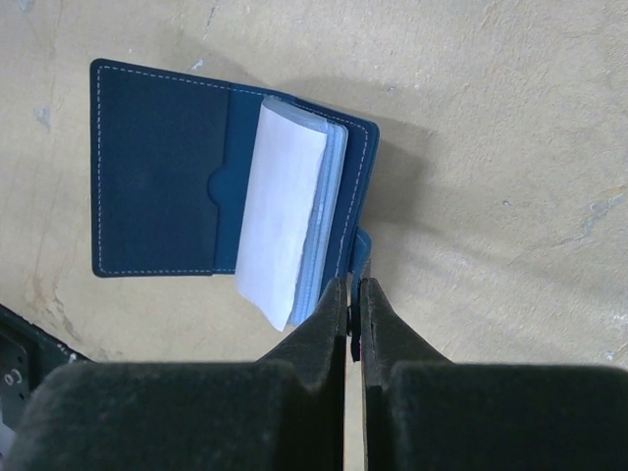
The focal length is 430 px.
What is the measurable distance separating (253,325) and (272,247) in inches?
3.22

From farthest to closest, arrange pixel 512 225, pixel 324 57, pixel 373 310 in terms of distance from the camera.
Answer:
pixel 324 57 → pixel 512 225 → pixel 373 310

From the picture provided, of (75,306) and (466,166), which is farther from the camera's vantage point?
(75,306)

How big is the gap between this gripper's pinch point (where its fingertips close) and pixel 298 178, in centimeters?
5.5

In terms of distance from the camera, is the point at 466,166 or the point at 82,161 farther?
the point at 82,161

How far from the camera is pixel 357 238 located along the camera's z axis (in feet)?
0.577

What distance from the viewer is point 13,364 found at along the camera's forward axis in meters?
0.389

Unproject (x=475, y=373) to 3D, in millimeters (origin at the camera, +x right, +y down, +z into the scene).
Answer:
(13, 11, 32)

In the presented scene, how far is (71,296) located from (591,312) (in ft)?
1.150

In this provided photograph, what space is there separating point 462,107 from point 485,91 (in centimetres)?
1.1

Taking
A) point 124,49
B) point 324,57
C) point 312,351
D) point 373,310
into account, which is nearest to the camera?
point 312,351

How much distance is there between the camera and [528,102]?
0.531 ft

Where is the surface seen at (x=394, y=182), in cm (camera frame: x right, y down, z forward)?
(3.8, -2.5, 19.7)

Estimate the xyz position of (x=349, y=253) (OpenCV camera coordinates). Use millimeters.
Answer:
(15, 8, 177)

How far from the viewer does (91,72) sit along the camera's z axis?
190 mm

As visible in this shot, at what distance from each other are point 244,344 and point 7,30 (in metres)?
0.254

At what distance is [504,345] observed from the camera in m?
0.191

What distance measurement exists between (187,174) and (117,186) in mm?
32

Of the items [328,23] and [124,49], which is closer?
[328,23]

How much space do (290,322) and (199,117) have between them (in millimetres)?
106

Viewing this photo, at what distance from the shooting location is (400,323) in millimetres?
99

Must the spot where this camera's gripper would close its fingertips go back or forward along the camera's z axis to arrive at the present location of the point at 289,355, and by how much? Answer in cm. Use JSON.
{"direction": "back", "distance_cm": 6.7}

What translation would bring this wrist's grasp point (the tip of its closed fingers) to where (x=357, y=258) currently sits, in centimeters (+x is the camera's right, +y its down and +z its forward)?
(0.4, -0.8, 2.9)

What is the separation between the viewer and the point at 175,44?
0.778ft

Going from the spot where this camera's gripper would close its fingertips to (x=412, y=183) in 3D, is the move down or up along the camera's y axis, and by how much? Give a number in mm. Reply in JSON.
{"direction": "up", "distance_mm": 41}

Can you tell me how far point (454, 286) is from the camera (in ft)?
0.641

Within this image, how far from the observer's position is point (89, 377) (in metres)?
0.035
